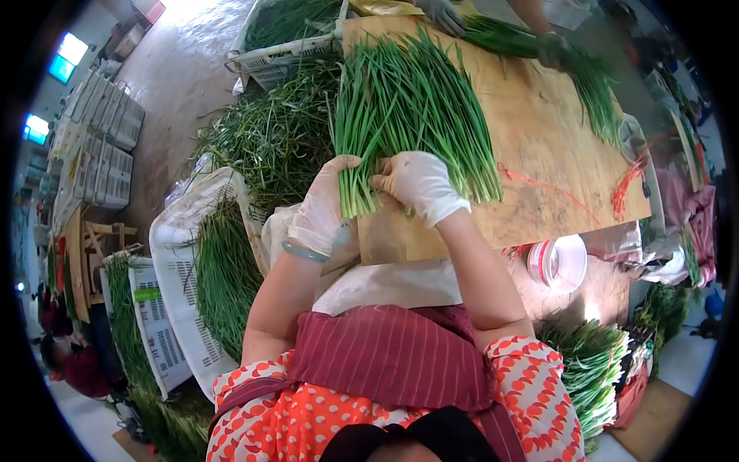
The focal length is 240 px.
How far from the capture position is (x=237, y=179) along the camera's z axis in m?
0.534

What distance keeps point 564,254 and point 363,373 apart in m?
0.993

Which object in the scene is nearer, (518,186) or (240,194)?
(518,186)

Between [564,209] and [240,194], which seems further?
[240,194]

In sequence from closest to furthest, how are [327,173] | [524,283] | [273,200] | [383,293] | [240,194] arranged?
1. [327,173]
2. [383,293]
3. [240,194]
4. [273,200]
5. [524,283]

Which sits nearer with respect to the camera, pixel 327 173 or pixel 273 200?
pixel 327 173

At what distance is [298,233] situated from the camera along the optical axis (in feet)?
0.959

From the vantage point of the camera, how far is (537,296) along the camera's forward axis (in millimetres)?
775

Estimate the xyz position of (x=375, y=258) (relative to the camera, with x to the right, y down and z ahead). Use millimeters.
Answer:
(5, 44, 366)

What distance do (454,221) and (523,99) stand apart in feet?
1.256

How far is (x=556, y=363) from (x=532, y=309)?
76.8 centimetres

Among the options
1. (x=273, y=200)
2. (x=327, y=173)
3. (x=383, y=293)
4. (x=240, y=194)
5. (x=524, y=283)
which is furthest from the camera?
(x=524, y=283)

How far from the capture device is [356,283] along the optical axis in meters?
0.378

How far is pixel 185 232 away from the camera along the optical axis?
0.696 meters

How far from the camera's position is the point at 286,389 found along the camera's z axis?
0.589 feet

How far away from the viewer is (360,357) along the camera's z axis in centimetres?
19.9

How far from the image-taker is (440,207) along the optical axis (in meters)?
0.245

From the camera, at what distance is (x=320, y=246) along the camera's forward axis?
0.996 ft

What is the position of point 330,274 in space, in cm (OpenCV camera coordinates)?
(-7.5, 7.9, 41.5)

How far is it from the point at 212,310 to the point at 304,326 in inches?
25.44

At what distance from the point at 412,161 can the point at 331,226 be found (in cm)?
13.3

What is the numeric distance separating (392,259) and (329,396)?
0.231 meters

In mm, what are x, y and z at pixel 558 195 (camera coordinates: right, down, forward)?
(366, -68, 355)
